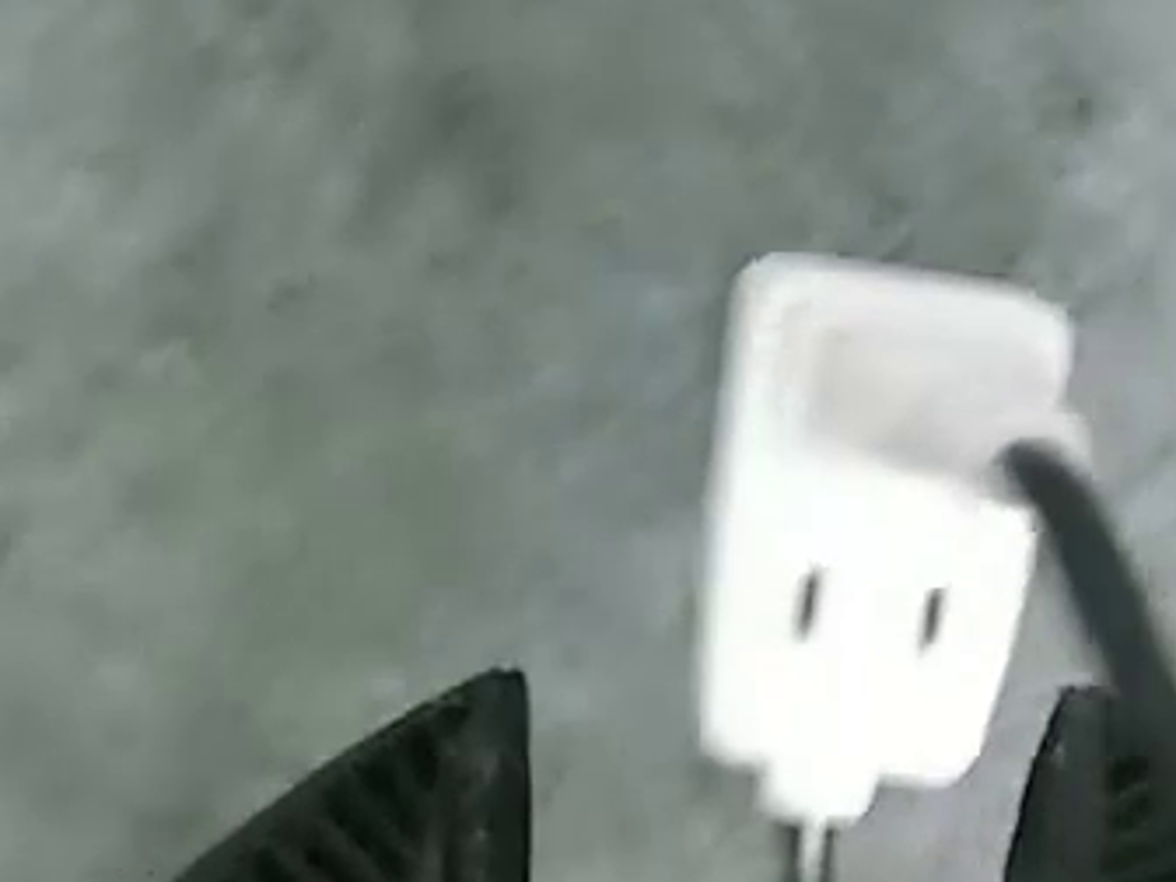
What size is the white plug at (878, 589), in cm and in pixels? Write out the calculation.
True size ≈ 5.6 cm
Edges: (851, 816), (916, 271)
Size in the image = √((916 - 851)² + (816 - 271)²) = 549 px
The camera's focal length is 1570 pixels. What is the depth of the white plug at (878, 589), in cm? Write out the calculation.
Distance = focal length · true size / size in the image = 1570 · 5.6 / 549 = 16.0 cm
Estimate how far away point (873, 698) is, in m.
0.154
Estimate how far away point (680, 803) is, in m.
0.177
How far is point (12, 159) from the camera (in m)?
0.159
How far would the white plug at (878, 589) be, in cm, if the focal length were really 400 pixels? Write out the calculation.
Distance = focal length · true size / size in the image = 400 · 5.6 / 549 = 4.1 cm
